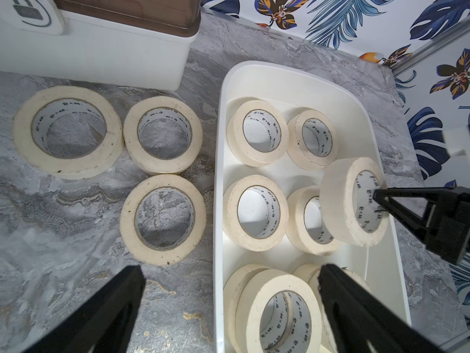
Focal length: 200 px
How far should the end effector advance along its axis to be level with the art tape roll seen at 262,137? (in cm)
32.3 cm
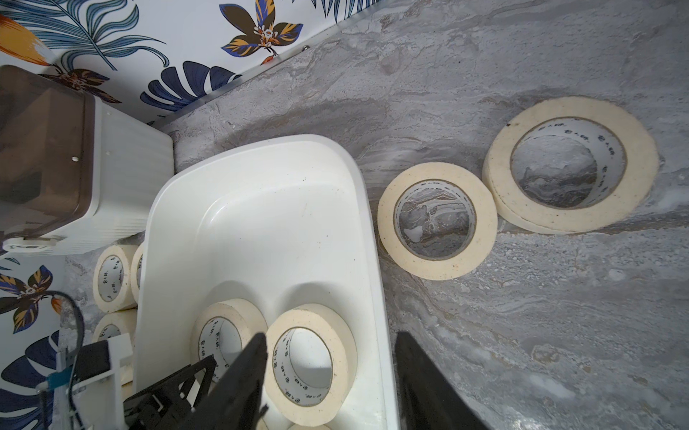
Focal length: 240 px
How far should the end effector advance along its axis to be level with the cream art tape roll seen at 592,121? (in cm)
16.7 cm
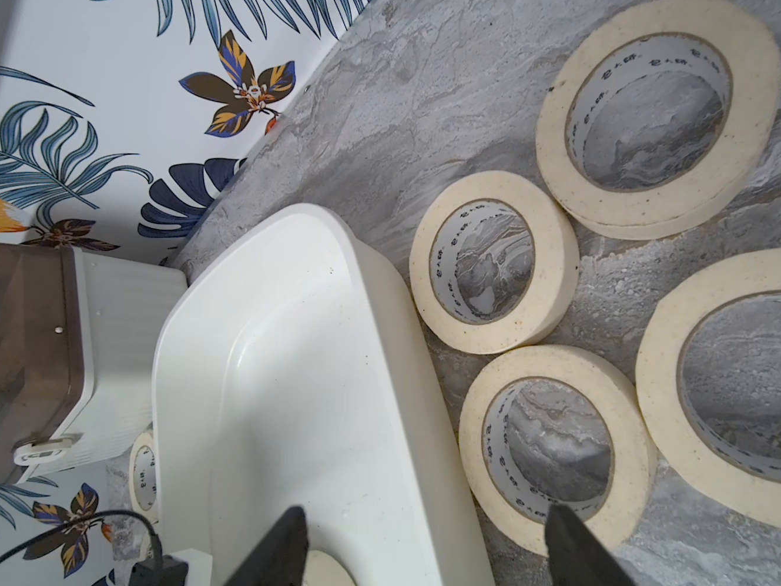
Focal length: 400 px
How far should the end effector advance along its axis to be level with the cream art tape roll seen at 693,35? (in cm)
17.8 cm
